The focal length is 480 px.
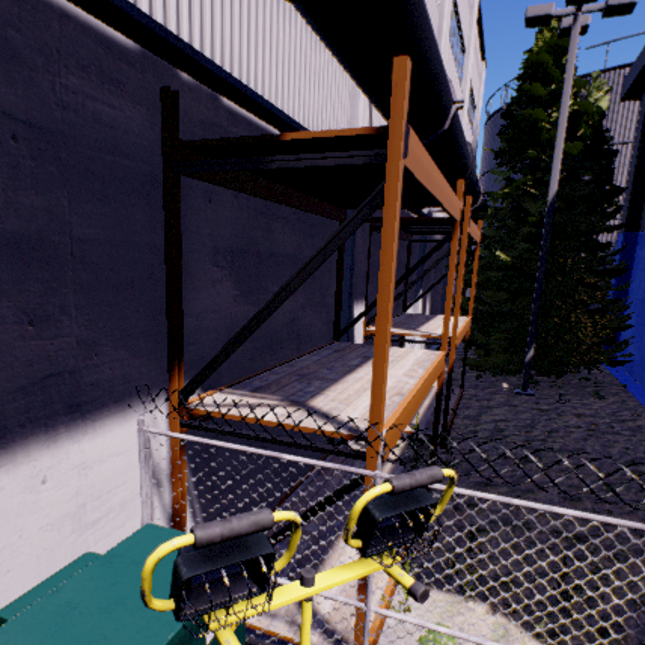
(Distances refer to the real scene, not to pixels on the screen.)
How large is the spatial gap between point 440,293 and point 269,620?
66.0 feet

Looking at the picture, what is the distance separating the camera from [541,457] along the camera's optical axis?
9396 mm

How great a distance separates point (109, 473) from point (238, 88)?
138 inches

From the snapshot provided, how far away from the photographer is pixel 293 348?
268 inches

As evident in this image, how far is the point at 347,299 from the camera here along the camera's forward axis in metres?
8.61

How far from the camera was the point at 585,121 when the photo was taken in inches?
620

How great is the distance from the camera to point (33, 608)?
8.16ft

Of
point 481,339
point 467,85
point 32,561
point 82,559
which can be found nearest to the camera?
point 32,561

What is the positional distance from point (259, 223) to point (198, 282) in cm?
140

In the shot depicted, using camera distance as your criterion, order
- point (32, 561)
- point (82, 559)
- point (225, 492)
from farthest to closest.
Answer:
point (225, 492) → point (82, 559) → point (32, 561)

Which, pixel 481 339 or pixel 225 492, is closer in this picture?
pixel 225 492

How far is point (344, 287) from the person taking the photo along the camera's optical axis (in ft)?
28.2

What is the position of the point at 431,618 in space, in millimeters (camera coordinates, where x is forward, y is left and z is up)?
(4733, -1122, -3064)

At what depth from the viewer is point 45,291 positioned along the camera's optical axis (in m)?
2.98

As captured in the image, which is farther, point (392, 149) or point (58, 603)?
point (392, 149)

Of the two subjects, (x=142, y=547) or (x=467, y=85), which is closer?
(x=142, y=547)

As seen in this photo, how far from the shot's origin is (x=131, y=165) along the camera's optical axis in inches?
144

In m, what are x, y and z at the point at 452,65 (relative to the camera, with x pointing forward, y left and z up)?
(19.11, -4.71, 9.28)

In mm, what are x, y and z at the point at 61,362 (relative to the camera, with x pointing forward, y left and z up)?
(3100, 1738, -273)

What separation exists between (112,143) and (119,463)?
237 cm

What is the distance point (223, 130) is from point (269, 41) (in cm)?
145

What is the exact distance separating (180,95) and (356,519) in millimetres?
3791

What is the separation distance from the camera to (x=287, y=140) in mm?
3699
